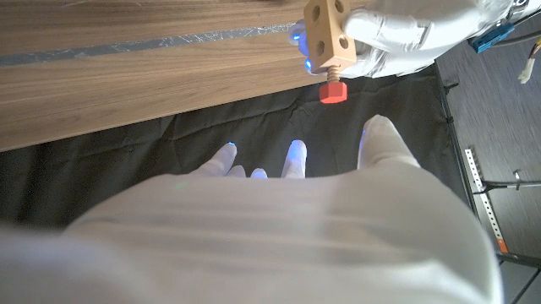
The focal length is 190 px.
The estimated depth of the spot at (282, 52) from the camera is 41.5 cm.
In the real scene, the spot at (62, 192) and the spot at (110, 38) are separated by 40.7 cm, point to point.
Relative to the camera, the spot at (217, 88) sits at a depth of 45.2 cm.
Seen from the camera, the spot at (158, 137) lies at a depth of 50.2 cm.
